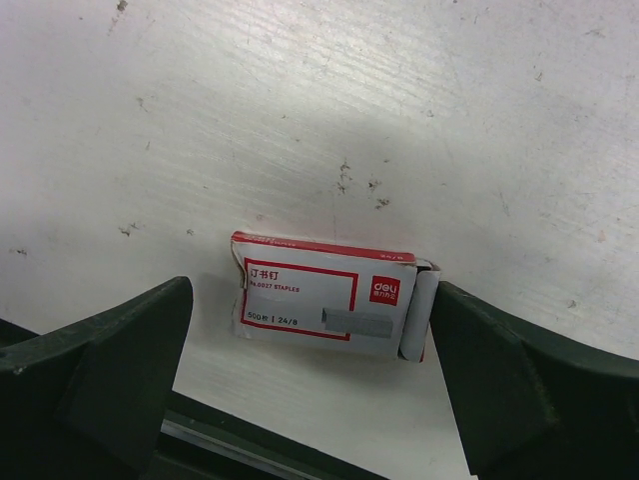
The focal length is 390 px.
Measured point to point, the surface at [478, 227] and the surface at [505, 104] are 43 mm apart.
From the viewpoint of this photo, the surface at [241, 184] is 147 mm away.
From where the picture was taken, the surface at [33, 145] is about 151 mm away.
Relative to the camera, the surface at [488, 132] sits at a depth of 134 mm.
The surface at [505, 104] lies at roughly 131 mm from the camera.
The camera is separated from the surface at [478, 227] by 143 mm.
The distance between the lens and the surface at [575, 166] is 134 mm.
